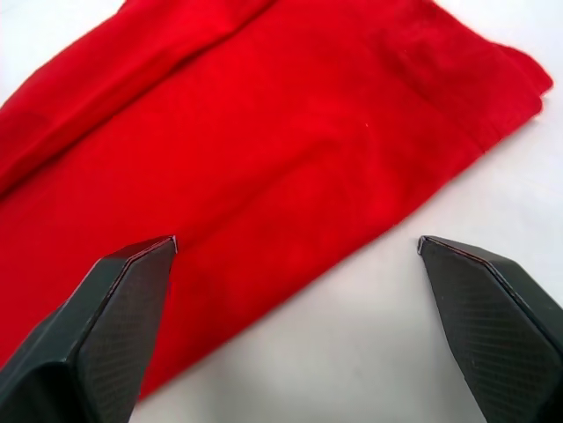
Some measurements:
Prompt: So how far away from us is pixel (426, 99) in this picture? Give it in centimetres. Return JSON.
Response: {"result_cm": 10.9}

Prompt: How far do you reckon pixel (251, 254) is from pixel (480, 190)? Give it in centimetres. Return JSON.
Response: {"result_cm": 7.0}

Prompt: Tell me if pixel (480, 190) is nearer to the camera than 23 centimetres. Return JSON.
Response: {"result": true}

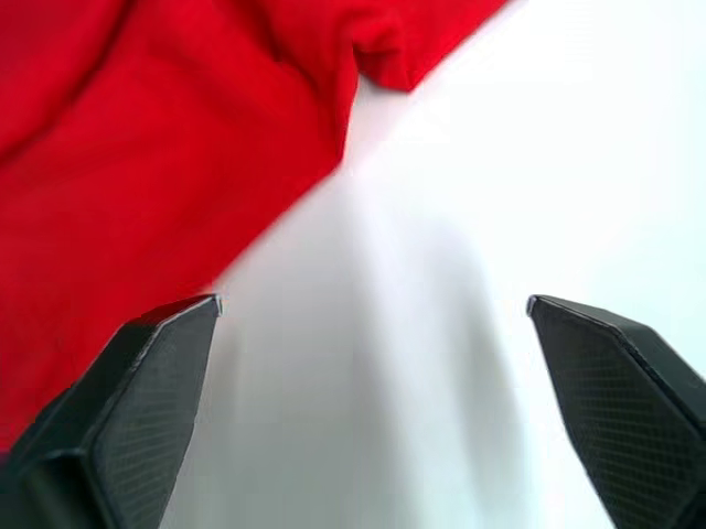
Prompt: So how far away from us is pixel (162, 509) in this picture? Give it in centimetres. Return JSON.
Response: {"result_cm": 7.1}

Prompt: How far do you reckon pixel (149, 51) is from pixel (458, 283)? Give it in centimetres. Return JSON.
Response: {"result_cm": 14.4}

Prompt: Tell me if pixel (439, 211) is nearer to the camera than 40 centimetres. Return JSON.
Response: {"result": true}

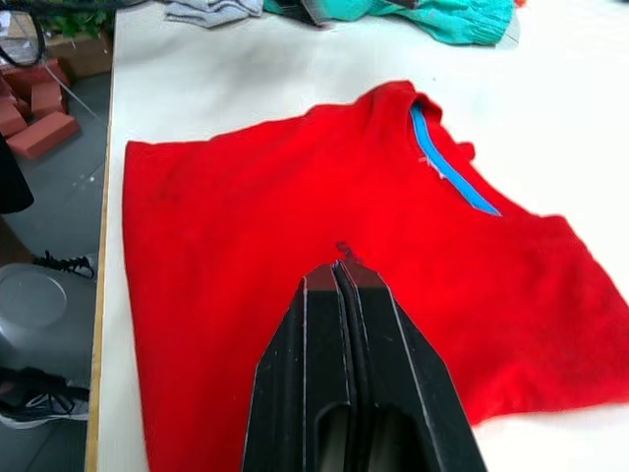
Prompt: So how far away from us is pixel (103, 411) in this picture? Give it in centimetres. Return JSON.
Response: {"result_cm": 15.1}

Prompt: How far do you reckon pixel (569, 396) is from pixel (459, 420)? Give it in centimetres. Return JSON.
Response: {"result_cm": 13.0}

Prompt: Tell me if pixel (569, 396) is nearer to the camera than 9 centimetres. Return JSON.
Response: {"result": false}

